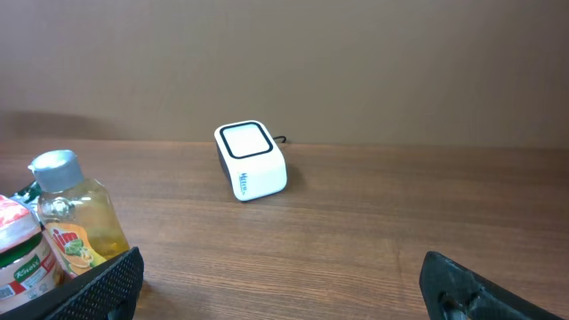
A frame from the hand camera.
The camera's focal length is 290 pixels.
How far ahead along the tool axis is the boxy white scanner from the TCP?
1: 617 mm
2: 1162 mm
3: 328 mm
Answer: 3
Advance the TCP 200 mm along its approach direction: would it remain short of the bottle at <76, 210>?
1: Yes
2: No
Answer: 2
Is the boxy white scanner leftwards compared to the claw?
1: No
2: Yes
Answer: 2
What's the left-right separation from the fingertips to the bottle at <76, 210>?
1: left: 175 mm
2: right: 175 mm
Answer: 1
